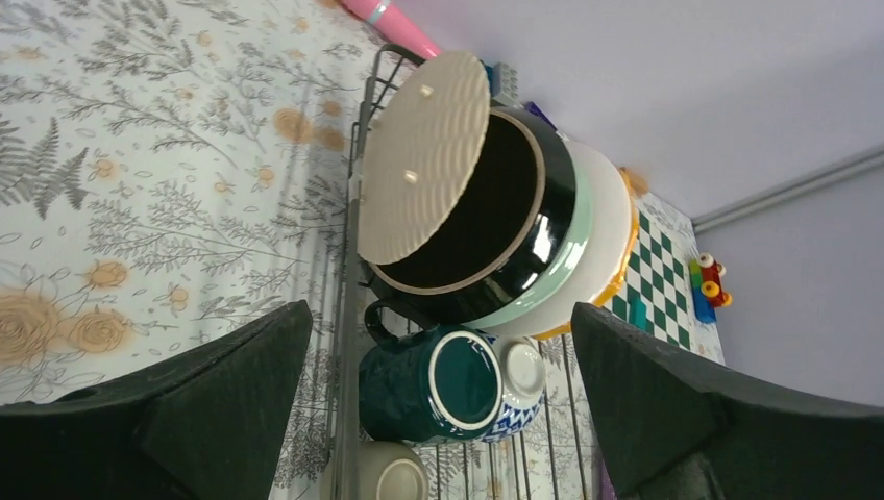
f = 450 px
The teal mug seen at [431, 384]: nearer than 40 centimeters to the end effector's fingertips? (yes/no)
yes

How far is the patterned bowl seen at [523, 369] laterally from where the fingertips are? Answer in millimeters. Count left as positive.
-74

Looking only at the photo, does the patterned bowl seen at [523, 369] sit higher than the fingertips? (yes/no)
no

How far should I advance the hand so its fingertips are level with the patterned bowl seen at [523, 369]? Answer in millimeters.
100

